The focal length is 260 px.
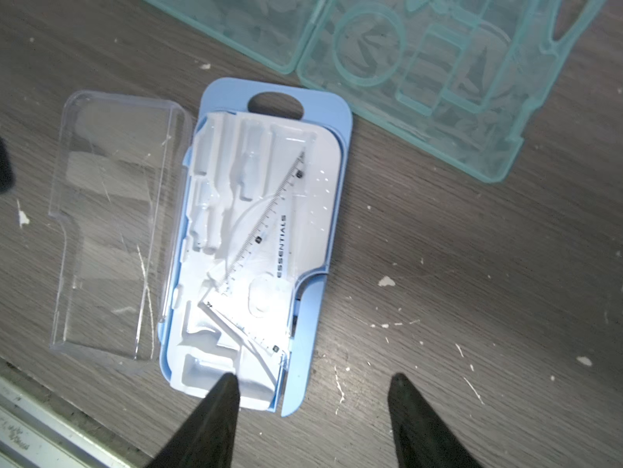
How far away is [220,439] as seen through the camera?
0.255 feet

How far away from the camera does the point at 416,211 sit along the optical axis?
0.17 meters

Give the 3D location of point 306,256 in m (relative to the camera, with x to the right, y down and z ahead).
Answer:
(-0.003, 0.013, 0.164)

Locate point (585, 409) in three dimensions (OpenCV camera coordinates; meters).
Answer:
(0.176, 0.105, 0.159)

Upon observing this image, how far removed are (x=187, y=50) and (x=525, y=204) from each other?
25.4 centimetres

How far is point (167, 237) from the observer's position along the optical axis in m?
0.20

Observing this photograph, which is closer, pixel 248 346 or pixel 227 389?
pixel 227 389

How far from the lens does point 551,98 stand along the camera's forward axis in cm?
16.1

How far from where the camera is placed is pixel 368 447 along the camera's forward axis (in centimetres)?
17.8

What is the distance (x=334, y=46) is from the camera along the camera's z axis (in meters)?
0.18

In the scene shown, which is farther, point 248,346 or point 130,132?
point 130,132

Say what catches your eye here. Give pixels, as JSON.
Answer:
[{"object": "clear triangular ruler", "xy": [262, 231]}]

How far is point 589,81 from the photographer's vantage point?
15.8cm

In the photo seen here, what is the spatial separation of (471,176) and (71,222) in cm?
29.2

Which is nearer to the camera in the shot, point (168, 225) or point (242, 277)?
point (242, 277)

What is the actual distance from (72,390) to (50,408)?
0.067ft

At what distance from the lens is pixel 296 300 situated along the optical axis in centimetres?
16.7

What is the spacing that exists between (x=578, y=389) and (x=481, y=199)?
129 mm
